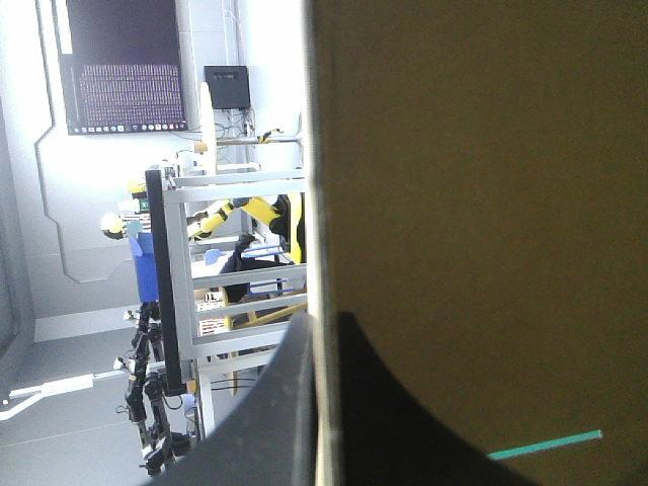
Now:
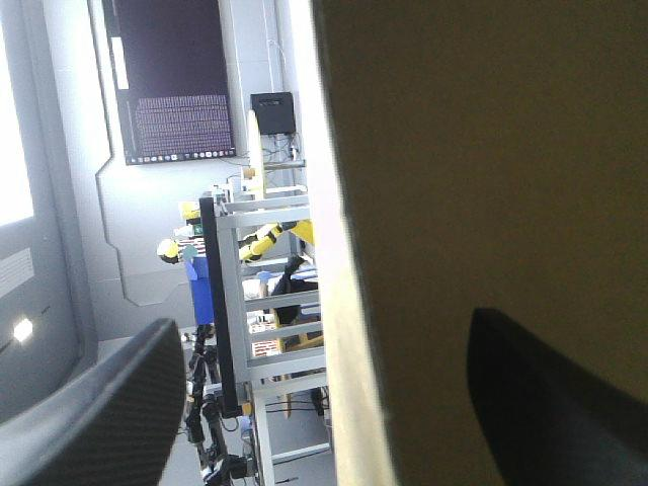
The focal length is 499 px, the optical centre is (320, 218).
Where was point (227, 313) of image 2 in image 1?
[173, 291]
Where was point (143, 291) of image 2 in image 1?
[85, 267]
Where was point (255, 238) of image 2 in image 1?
[205, 215]
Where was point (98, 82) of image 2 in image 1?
[39, 44]
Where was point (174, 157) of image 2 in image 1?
[121, 128]
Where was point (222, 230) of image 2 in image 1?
[169, 205]
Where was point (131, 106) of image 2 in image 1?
[75, 73]
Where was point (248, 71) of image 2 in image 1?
[202, 41]
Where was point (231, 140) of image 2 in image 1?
[182, 113]
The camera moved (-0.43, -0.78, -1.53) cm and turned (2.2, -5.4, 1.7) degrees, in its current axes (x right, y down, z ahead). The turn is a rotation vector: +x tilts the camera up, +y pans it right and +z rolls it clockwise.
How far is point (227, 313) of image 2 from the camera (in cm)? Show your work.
Same point in image 1: (173, 291)
Lens distortion: small
Without the rotation = (173, 291) rotated by (-2.2, 5.4, -1.7) degrees = (225, 312)
Parallax in x = 225 - 227 = -2 px, too small to triangulate
Estimated depth ≈ 163.5 cm
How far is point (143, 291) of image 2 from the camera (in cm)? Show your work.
Same point in image 1: (85, 267)
Lens distortion: small
Without the rotation = (85, 267) rotated by (-2.2, 5.4, -1.7) degrees = (141, 290)
Parallax in x = 141 - 143 = -2 px, too small to triangulate
Estimated depth ≈ 479.7 cm
